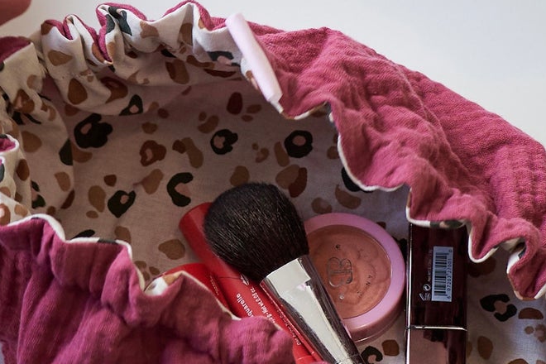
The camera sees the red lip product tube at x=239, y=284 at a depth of 646 mm.
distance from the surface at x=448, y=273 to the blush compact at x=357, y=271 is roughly 46 mm
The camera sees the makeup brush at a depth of 638 mm.
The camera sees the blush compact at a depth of 661 mm.
